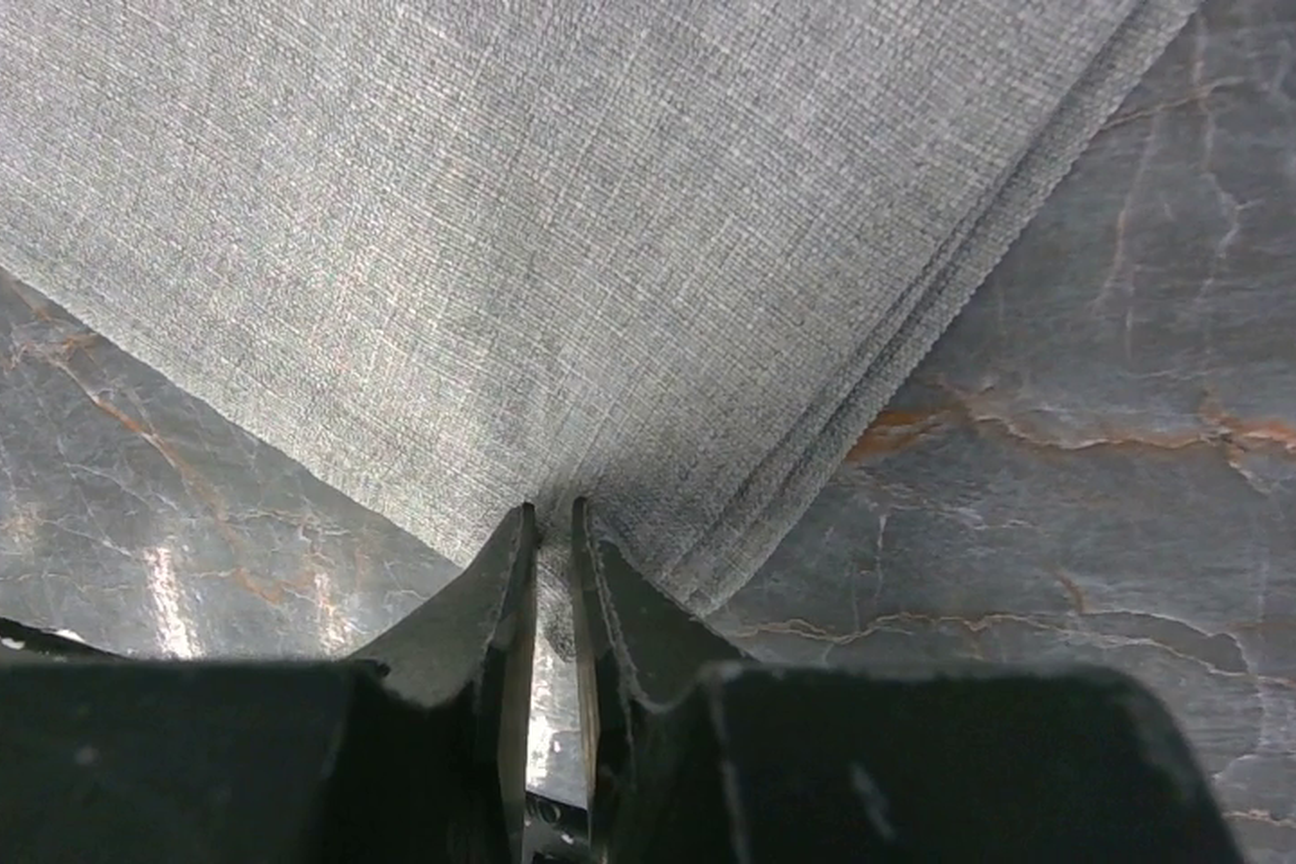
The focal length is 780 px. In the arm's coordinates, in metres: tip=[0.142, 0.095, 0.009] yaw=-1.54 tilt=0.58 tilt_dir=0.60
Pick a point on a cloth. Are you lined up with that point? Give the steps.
Cloth: at (553, 251)
Going straight down, the gripper lands at: (557, 518)
Gap right in the picture ≈ 0.000 m
Gap up in the picture ≈ 0.051 m
Picture right, in the arm's axes = (cos(yaw), sin(yaw)) = (cos(-1.54), sin(-1.54)) = (0.031, -1.000)
Picture up, in the arm's axes = (-sin(yaw), cos(yaw)) = (1.000, 0.031)
Move = gap right · picture right + gap up · picture up = 0.000 · (0.031, -1.000) + 0.051 · (1.000, 0.031) = (0.051, 0.002) m
Goal = tip + move = (0.142, 0.095) + (0.051, 0.002) = (0.193, 0.097) m
Length of the move = √(0.051² + 0.002²) = 0.051 m
Lined up (within 0.02 m)? 0.051 ≥ 0.02, so no
